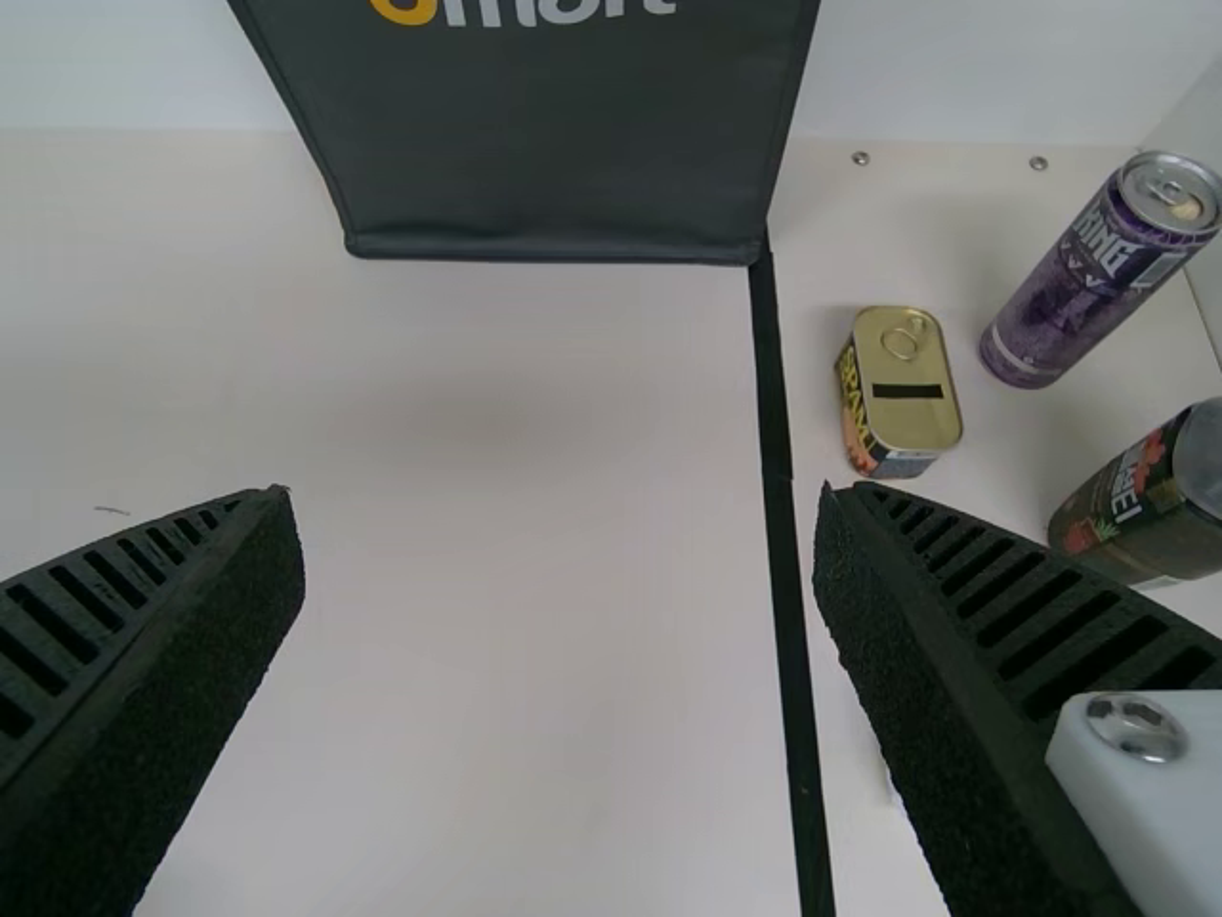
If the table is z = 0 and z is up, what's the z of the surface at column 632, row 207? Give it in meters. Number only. 0.051
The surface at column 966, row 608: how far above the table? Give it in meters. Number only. 0.350
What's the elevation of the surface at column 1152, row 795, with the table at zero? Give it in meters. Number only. 0.373
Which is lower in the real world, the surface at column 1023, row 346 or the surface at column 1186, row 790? surface at column 1023, row 346
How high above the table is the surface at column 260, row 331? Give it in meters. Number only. 0.000
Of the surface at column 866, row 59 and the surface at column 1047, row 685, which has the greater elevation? surface at column 1047, row 685
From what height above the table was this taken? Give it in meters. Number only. 0.433
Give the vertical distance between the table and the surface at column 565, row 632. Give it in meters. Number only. 0.000
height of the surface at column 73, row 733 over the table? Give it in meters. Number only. 0.361
